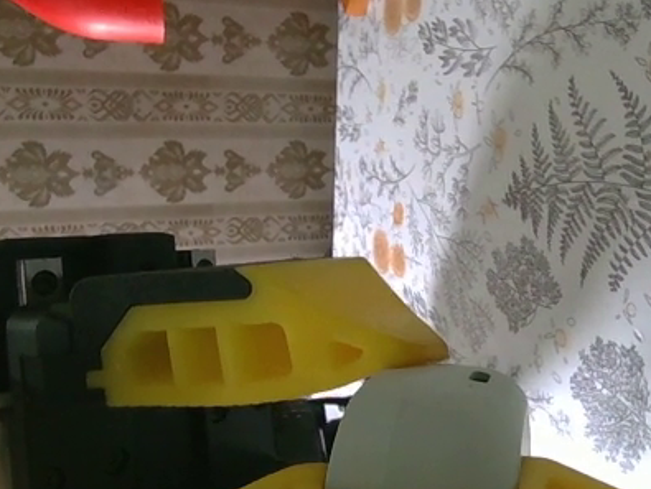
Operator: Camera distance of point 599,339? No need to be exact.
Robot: 29 centimeters
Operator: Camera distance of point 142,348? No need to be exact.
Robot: 13 centimeters
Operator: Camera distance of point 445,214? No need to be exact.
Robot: 44 centimeters
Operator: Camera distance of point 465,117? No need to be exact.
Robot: 41 centimeters
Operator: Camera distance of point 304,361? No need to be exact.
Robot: 12 centimeters
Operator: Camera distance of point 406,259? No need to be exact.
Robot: 52 centimeters
